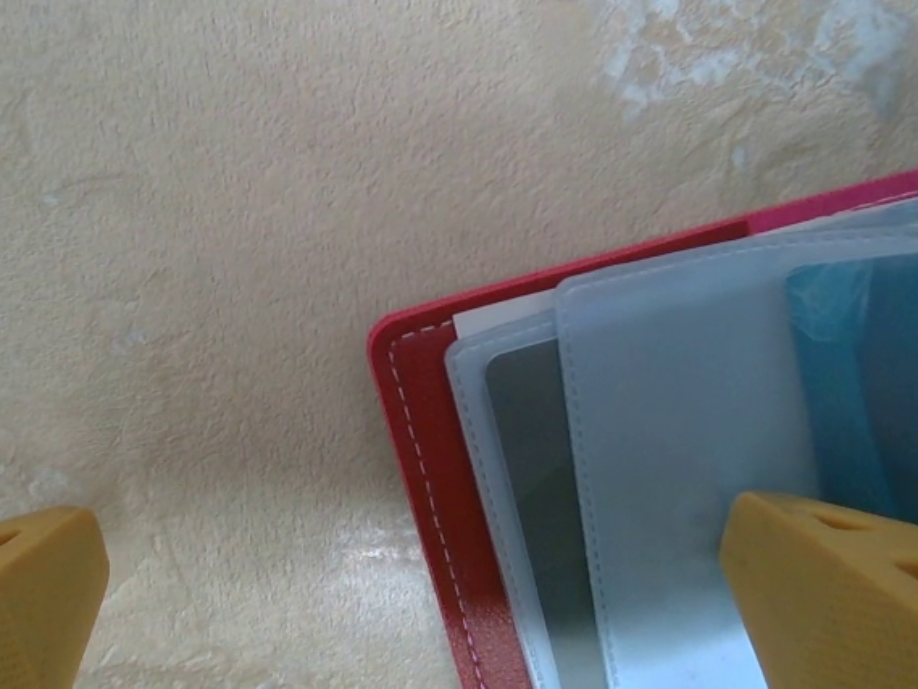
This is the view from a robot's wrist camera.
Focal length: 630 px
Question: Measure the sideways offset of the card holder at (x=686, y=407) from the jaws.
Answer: 4 cm right

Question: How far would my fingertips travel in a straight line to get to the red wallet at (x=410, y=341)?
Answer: 3 cm

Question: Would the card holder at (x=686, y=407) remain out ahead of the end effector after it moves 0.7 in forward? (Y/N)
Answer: N

